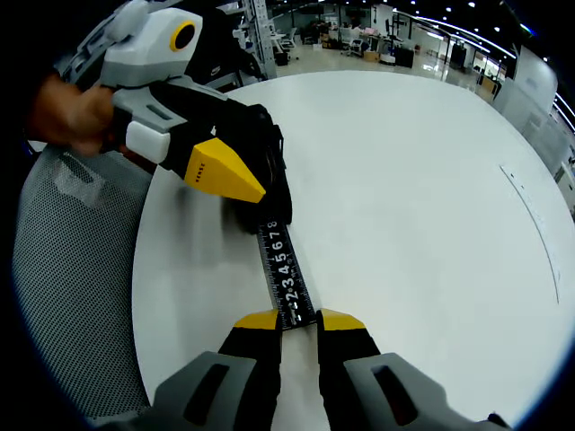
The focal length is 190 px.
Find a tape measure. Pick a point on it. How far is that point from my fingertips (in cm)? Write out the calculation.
Where the fingertips would meet: pixel (300, 308), depth: about 12.5 cm
Tape measure: pixel (286, 283), depth: about 12.4 cm
Forward = object depth - fingertip depth = 12.4 - 12.5 = -0.1 cm
Right of the fingertips: about -1.0 cm
Down from the fingertips: about -2.0 cm
Total distance = sqrt(forward^2 + right^2 + down^2) = sqrt((-0.1)^2 + (-1.0)^2 + (-2.0)^2) = 2.2 cm
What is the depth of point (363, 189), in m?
0.177
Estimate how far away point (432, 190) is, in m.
0.169
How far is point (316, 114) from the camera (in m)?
0.260
